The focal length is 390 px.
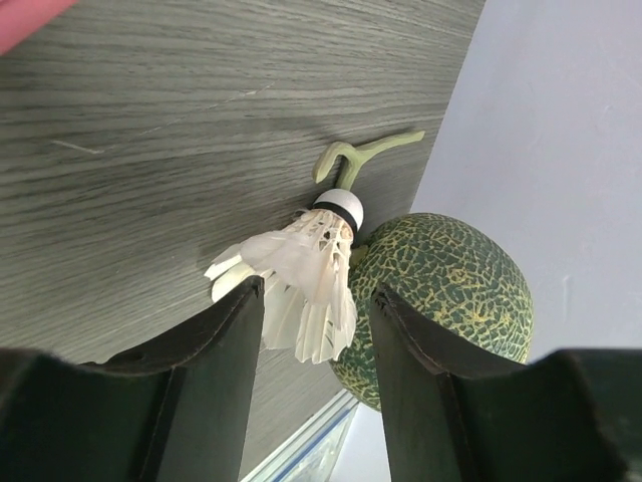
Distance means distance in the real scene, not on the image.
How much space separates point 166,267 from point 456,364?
0.117 metres

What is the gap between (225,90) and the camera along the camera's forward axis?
13.3 centimetres

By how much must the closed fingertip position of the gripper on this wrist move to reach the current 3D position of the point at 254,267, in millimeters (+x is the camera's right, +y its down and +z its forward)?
(-24, -7, 7)

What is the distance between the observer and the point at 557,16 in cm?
25.1

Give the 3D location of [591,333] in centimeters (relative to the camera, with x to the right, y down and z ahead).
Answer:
(20.4, 7.1, 29.5)

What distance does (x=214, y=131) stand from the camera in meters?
0.138

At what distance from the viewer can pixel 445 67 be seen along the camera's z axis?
0.250 meters

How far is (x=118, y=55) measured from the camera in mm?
103

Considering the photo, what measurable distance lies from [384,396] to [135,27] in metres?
0.124

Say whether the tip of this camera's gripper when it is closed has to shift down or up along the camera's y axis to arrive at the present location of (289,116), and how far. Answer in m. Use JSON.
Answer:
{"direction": "up", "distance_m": 0.069}

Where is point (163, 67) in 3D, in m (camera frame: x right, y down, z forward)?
(-0.047, -0.050, 0.114)

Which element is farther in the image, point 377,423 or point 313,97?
point 377,423

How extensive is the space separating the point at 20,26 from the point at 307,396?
1.067 ft

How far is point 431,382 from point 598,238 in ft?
0.894

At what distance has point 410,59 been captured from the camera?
0.702 ft

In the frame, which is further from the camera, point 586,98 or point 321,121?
point 586,98

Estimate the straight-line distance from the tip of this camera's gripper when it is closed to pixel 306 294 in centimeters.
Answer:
0.4

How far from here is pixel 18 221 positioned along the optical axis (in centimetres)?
10.4

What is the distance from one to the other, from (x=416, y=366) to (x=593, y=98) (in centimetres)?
26.3

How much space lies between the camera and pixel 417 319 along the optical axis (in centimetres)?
10.2

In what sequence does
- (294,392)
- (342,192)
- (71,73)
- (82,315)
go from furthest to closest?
(294,392), (342,192), (82,315), (71,73)

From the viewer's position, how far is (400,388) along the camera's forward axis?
0.093 m

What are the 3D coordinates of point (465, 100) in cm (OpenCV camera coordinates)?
(11.1, -10.8, 30.2)

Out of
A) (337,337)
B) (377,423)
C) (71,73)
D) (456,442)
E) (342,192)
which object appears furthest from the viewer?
(377,423)

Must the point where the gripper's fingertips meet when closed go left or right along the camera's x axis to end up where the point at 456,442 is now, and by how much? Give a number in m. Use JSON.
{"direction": "right", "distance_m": 0.024}

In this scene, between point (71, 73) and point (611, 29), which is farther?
point (611, 29)

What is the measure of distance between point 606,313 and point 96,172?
33.1 cm
